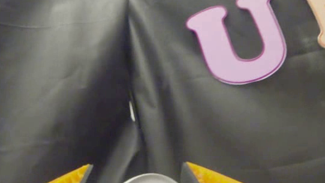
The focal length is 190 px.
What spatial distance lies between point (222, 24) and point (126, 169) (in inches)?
23.48

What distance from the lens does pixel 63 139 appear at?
0.41 meters

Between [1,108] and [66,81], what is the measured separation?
201mm

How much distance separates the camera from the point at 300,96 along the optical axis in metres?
0.44

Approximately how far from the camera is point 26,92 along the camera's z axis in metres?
0.40

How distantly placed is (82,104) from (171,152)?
1.082 ft

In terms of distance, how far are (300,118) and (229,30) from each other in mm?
387

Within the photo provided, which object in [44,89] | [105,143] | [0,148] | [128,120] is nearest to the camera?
[0,148]

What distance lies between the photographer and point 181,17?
689 millimetres

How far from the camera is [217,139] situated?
56.0 cm

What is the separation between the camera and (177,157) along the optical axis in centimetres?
60.4

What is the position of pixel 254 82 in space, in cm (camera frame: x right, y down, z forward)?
(27.2, -2.6, 52.6)

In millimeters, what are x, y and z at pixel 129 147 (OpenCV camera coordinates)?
(-97, 196, 560)

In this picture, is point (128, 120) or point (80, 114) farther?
point (128, 120)

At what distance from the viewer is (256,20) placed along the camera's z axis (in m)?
0.52

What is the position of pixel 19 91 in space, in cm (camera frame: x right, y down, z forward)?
(-35.5, 0.5, 38.7)

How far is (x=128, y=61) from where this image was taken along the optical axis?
719 millimetres

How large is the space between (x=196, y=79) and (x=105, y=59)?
0.31 m

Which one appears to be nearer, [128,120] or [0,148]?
[0,148]

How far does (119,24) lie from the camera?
0.71m

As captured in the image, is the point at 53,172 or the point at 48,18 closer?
the point at 53,172

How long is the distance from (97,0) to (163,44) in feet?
1.22

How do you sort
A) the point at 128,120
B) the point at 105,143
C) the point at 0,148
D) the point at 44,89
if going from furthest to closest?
1. the point at 128,120
2. the point at 105,143
3. the point at 44,89
4. the point at 0,148
